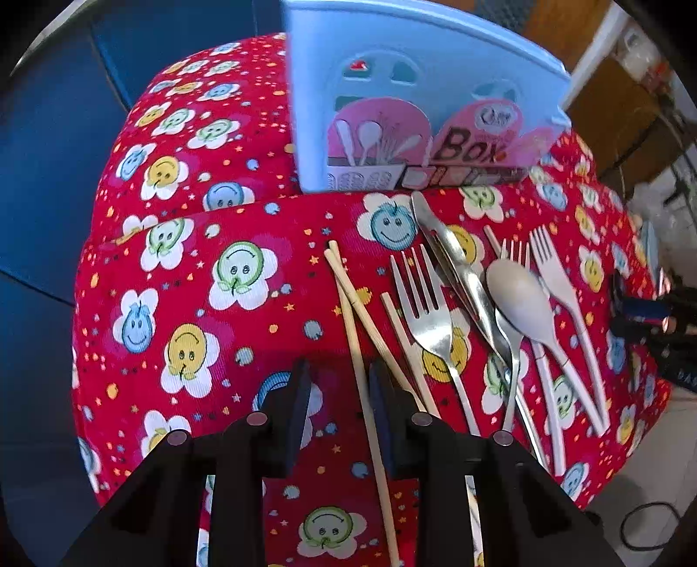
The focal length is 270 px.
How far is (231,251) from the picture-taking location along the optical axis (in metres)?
0.137

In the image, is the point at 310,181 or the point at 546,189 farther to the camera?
the point at 546,189

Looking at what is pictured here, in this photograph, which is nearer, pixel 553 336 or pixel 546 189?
pixel 553 336

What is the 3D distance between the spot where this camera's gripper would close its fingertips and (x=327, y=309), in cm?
3.0

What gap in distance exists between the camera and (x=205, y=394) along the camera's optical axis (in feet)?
0.384

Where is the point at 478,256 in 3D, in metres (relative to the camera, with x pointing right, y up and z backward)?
(0.081, 0.025, -0.144)

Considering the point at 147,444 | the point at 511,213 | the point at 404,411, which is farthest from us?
the point at 511,213

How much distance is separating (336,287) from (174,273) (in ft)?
0.309

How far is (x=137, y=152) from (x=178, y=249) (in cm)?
11.9

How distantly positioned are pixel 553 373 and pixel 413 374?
9.8 centimetres

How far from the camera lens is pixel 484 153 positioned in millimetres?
129

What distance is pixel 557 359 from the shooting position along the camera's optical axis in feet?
0.401

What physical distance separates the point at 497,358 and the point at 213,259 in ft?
0.543

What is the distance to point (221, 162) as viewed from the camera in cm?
16.1

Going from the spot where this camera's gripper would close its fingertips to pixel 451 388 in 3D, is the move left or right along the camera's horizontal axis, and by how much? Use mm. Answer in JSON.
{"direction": "right", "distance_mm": 56}

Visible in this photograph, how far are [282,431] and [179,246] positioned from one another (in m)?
0.122

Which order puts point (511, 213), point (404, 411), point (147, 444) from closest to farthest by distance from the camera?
1. point (404, 411)
2. point (147, 444)
3. point (511, 213)

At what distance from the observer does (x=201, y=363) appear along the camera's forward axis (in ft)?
0.396

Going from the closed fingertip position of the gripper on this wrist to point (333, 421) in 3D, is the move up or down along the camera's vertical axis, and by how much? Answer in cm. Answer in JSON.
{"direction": "down", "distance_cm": 2.3}

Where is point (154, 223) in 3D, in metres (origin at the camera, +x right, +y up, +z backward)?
(-0.132, 0.053, -0.151)

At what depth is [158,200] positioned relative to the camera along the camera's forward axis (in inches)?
5.87

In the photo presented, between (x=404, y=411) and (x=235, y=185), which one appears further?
(x=235, y=185)

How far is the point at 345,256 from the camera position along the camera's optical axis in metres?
0.140

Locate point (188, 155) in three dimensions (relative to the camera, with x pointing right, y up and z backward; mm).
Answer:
(-114, 106, -155)

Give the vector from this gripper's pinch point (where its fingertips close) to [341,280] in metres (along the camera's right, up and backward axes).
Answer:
(0.000, 0.044, -0.004)

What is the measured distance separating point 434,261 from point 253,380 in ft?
0.375

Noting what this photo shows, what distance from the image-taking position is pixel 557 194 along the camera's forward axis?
16.6cm
